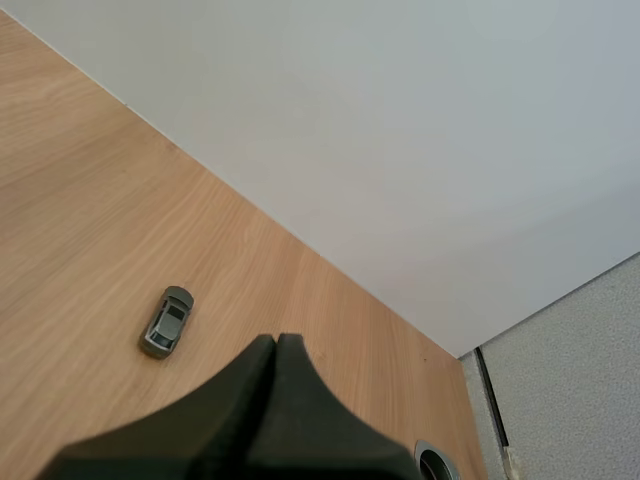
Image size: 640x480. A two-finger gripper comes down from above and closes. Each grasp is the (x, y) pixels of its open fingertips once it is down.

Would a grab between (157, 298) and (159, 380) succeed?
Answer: No

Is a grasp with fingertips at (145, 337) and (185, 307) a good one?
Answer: No

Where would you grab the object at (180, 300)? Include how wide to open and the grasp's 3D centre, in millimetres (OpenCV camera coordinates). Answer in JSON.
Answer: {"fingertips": [[139, 307], [191, 334]], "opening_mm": 48, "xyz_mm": [-128, 64, 318]}

